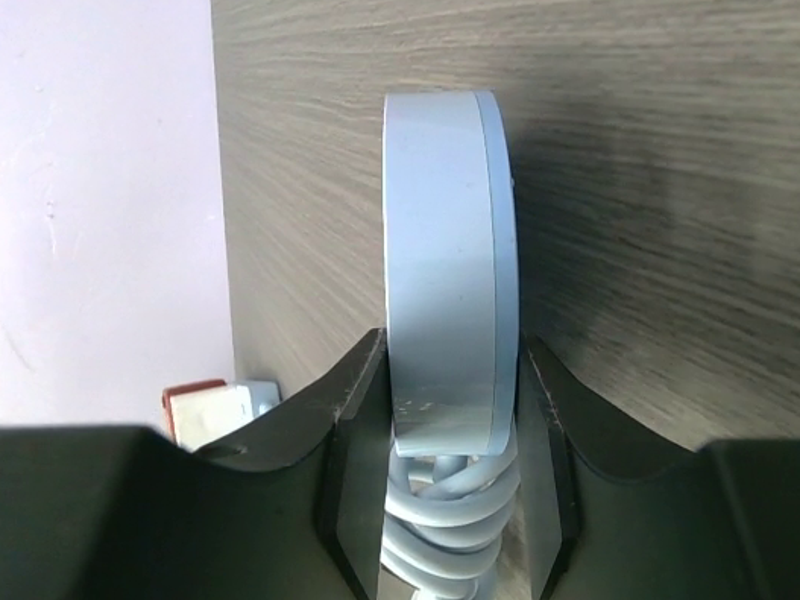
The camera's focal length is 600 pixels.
Give me the side offset to the round pale-blue plug at (444,243), measured from the fingertips. A rough figure will do.
Answer:
left 2mm
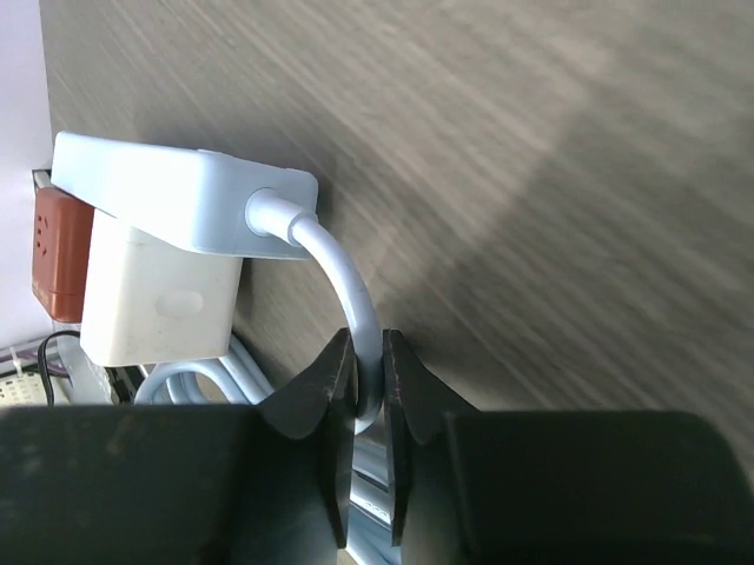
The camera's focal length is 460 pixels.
Give me the side offset to the strip at (165,194), measured from the fingertips. A rough figure will do.
Answer:
left 58mm
